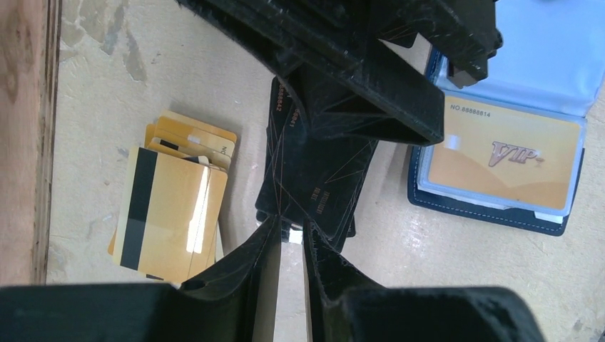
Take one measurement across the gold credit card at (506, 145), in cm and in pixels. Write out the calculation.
Physical size ≈ 5.4 cm
Edges: (495, 196), (514, 110)
Size in the image = √((514 − 495)² + (196 − 110)²) = 88 px
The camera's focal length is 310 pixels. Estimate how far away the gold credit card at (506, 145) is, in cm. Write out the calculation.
Distance from the camera = focal length × physical size / size in the image = 310 × 5.4 / 88 = 19.0 cm
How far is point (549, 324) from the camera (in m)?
0.224
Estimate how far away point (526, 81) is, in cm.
18.4
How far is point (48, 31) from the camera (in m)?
0.201
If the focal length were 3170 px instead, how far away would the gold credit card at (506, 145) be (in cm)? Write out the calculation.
Distance from the camera = focal length × physical size / size in the image = 3170 × 5.4 / 88 = 194.5 cm
